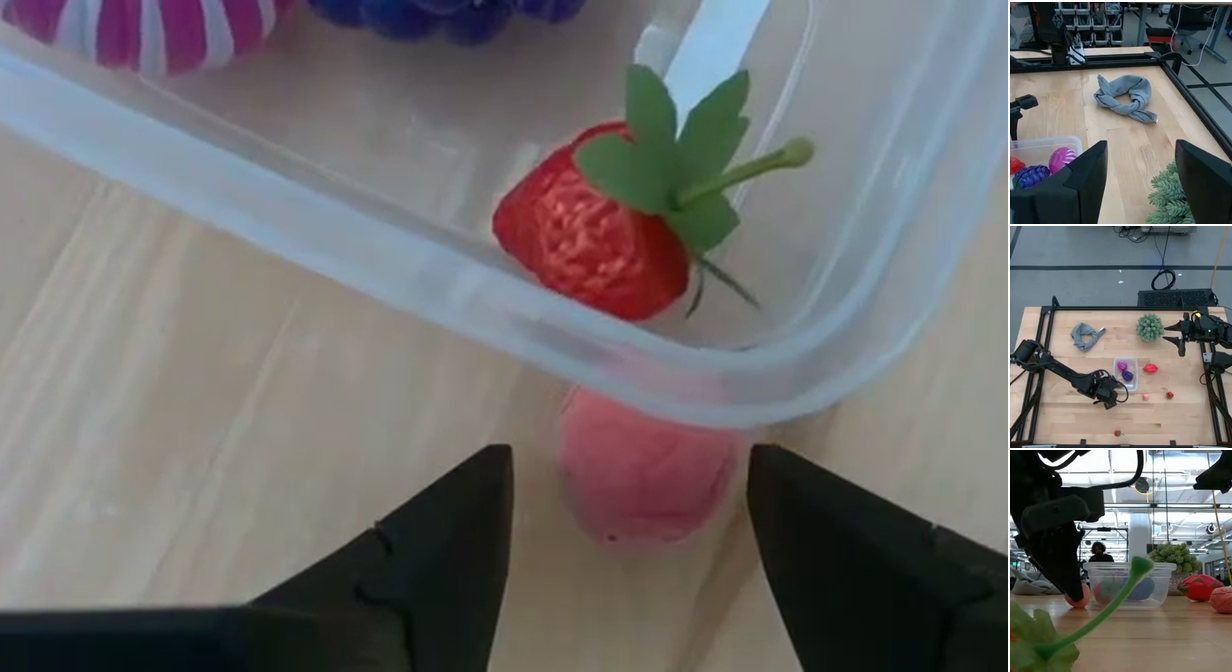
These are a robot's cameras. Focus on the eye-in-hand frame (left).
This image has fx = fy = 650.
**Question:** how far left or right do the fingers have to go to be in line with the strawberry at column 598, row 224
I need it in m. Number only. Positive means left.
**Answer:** 0.007

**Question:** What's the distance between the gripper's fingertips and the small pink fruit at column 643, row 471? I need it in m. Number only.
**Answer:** 0.017

